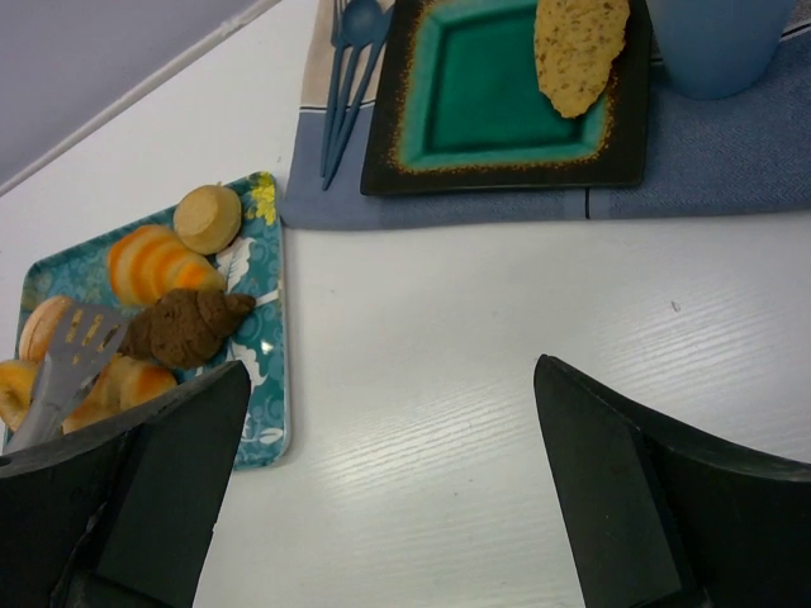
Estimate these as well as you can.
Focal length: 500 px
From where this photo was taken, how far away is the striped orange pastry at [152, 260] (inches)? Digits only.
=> 17.9
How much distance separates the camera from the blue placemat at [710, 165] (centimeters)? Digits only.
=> 30.4
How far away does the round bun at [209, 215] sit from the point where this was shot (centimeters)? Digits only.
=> 44.4
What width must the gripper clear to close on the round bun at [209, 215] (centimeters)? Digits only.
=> 6.3
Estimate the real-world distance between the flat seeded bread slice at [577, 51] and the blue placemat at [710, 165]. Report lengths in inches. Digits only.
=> 4.6
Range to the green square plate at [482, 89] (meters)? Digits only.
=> 0.388
